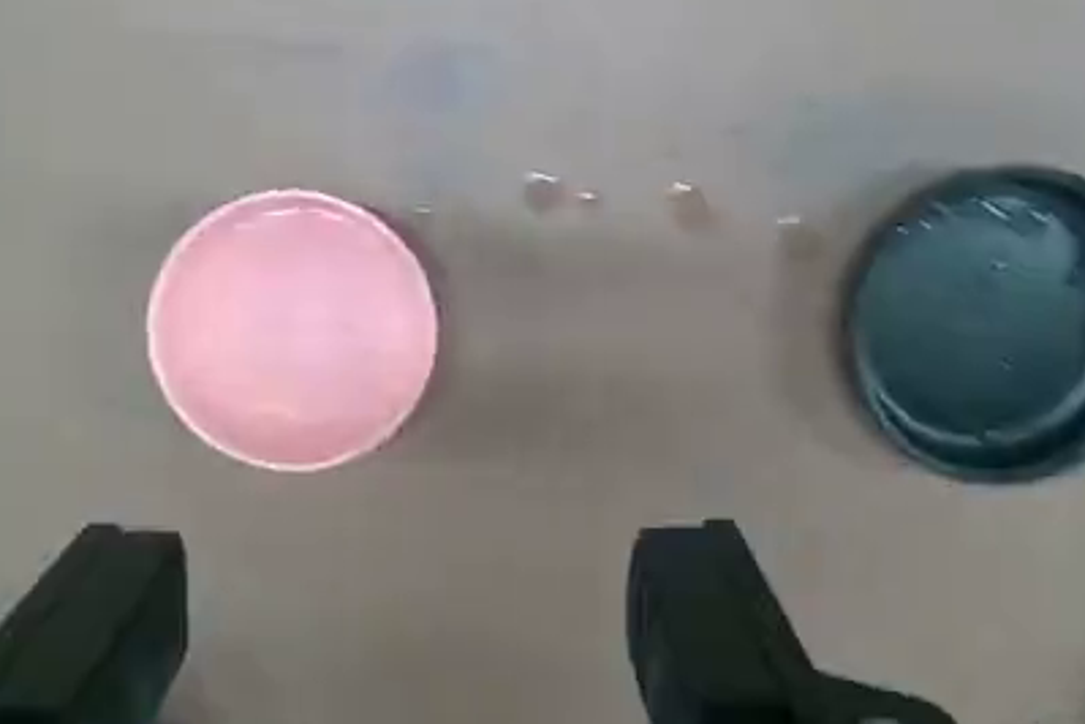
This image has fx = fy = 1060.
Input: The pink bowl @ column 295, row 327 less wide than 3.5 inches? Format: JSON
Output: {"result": false}
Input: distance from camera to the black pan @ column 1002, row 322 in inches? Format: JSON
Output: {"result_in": 21.7}
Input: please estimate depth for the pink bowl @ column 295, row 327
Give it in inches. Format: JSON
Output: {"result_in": 20.9}
